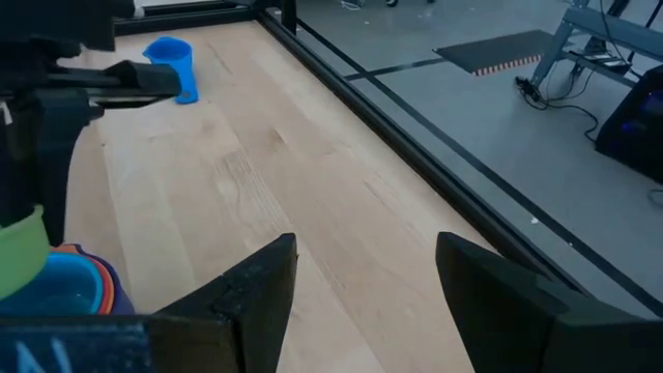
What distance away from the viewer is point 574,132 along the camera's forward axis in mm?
2062

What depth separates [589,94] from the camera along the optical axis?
2.360 metres

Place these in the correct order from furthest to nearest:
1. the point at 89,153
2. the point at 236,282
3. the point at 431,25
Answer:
the point at 431,25 > the point at 89,153 > the point at 236,282

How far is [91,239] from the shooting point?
290 mm

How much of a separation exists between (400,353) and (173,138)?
333mm

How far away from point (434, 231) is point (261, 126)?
24.3cm

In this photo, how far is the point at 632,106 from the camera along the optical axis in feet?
5.748

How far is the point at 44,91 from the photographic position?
0.536 ft

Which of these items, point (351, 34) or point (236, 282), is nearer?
point (236, 282)

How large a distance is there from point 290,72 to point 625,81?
265.4cm

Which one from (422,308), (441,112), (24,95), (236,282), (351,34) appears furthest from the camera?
(351,34)

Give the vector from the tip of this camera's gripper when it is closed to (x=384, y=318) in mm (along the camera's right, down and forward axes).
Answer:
(30, 83, 154)

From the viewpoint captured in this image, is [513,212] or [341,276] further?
[513,212]

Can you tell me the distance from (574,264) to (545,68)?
1.646 m

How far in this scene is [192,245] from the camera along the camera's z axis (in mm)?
294

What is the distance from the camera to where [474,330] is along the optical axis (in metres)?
0.082

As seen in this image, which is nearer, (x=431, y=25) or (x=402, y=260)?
(x=402, y=260)

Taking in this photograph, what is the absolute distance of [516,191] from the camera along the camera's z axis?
1.645 metres

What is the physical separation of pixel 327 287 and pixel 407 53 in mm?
2757

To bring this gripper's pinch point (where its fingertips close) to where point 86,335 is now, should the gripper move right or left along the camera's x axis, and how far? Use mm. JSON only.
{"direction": "left", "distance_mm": 36}

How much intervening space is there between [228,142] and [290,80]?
169 mm

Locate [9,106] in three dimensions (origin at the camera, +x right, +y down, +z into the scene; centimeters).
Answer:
(-16.0, -4.1, 16.4)

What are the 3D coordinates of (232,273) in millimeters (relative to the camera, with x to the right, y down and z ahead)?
(-23, 19, 75)

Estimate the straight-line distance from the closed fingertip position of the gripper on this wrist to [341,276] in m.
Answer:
0.185

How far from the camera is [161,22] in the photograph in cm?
59.0

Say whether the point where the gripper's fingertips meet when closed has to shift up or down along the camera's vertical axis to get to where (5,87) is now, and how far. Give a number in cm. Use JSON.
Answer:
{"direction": "up", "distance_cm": 6.5}

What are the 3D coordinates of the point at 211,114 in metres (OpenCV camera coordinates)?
(-0.157, -0.096, 0.432)
